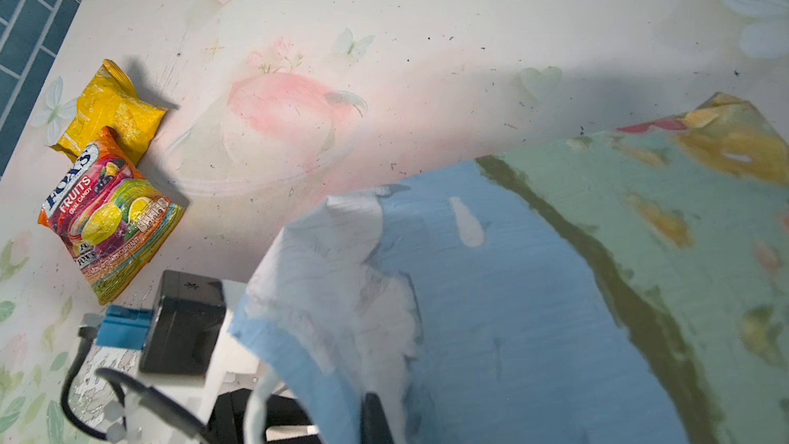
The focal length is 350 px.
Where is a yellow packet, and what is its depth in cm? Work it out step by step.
Location: (110, 105)
Opposite edges: (76, 102), (150, 141)
Size in the image = sqrt((150 - 76)^2 + (141 - 102)^2) = 84 px
True size ≈ 10.6 cm
Depth = focal length * true size / size in the image = 350 * 10.6 / 84 = 44.2 cm
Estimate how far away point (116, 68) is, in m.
0.447
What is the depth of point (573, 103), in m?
0.304
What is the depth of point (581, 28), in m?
0.320
